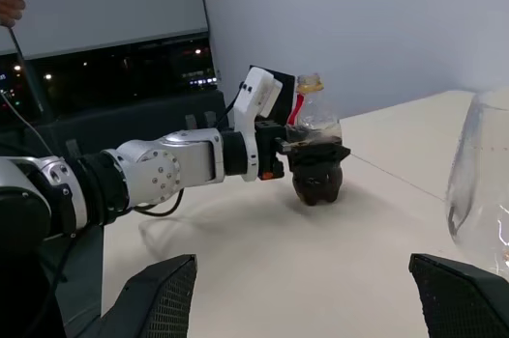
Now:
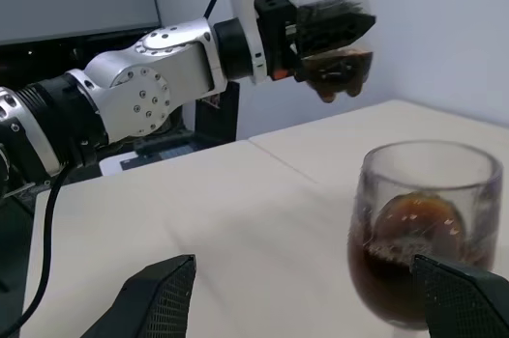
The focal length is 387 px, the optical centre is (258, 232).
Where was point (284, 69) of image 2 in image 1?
moved
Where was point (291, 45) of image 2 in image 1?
moved
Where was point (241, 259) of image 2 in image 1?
[307, 234]
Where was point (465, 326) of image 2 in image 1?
on the gripper
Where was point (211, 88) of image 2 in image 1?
moved
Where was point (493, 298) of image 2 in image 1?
on the gripper
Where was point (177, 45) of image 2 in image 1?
moved
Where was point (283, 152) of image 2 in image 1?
hidden
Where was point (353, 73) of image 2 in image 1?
moved
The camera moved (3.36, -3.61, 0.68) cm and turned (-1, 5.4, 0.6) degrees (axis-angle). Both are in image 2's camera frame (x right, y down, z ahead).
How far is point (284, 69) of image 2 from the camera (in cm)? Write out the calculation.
Same point in image 1: it moved, so can't triangulate
Depth by eye ≈ 34.3 cm
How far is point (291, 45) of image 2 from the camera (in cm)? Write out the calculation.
Same point in image 1: it moved, so can't triangulate
Depth by eye ≈ 32.9 cm
